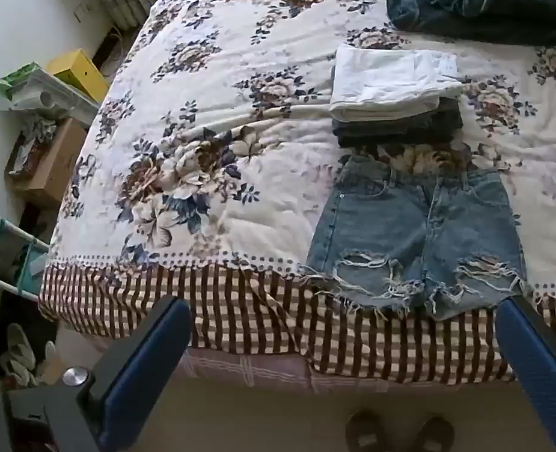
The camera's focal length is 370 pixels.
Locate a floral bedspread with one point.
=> column 232, row 118
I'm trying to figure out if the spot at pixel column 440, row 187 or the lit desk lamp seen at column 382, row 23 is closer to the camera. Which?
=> No lit desk lamp visible
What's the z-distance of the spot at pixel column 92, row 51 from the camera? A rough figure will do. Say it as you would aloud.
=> Two thousand five millimetres
